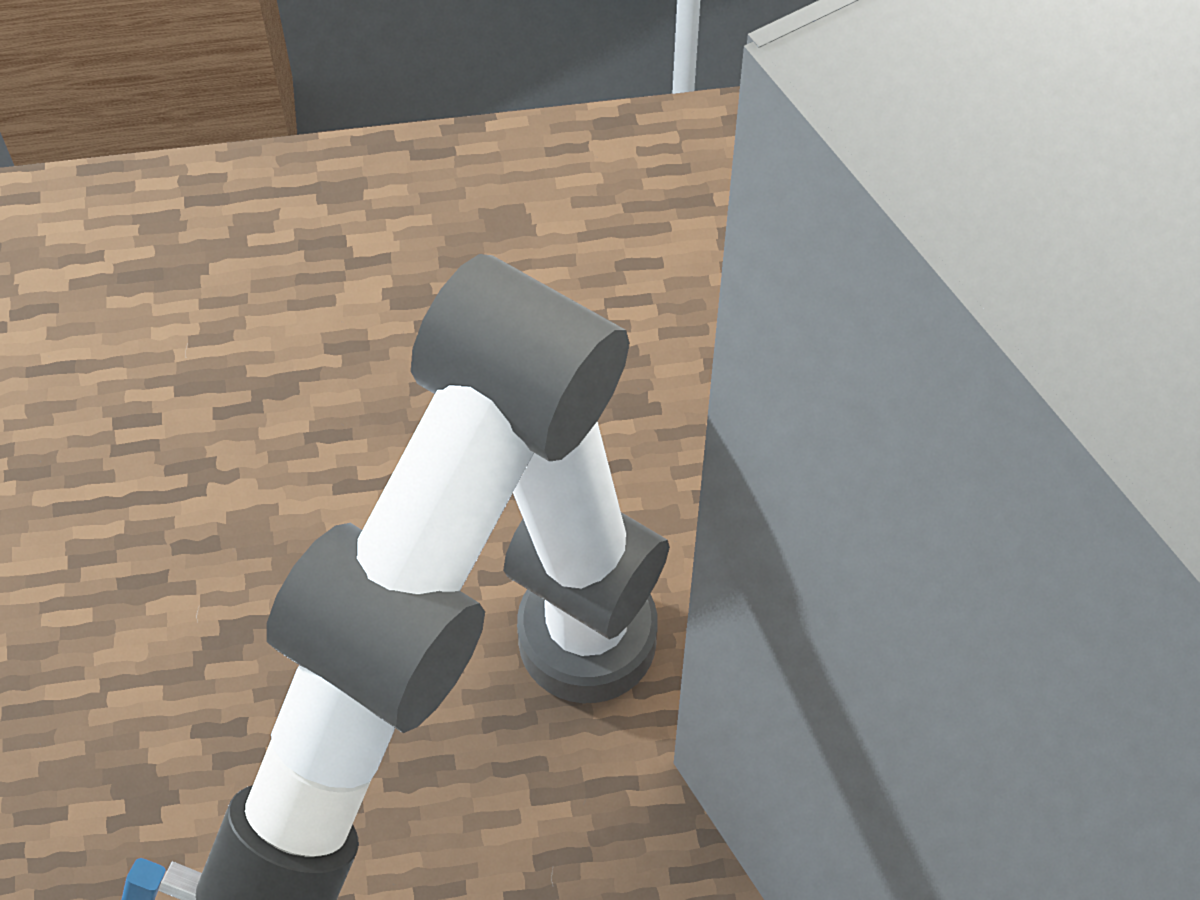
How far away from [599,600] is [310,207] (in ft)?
1.460

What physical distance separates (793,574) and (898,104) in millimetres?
261

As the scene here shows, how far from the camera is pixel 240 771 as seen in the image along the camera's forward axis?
45.41 inches

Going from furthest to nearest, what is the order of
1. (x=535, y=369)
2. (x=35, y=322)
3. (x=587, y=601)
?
(x=35, y=322) → (x=587, y=601) → (x=535, y=369)

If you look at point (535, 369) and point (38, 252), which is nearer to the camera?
point (535, 369)

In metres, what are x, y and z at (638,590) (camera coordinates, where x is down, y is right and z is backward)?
(0.079, 0.022, -1.087)

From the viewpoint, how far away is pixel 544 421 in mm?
801

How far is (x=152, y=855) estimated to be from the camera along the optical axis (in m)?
1.128

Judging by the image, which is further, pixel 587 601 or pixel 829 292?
pixel 587 601

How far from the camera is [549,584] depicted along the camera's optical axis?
1.075m

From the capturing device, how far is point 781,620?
0.844 meters

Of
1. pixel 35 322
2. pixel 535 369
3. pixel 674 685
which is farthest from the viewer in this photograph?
pixel 35 322

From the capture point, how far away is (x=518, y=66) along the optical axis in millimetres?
2624

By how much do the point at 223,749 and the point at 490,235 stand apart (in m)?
0.411

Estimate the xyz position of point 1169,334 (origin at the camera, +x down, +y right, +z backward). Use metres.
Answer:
(-0.033, 0.164, -0.552)

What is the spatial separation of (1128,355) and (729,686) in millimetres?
452

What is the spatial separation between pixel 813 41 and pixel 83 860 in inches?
29.01

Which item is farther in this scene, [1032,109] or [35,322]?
[35,322]

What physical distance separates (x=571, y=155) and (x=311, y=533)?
34.8 cm

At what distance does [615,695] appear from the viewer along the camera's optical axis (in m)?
1.170

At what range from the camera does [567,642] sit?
114.4cm

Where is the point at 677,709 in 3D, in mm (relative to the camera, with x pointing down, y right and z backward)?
(159, 47, -1174)

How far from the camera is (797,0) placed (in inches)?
105.71
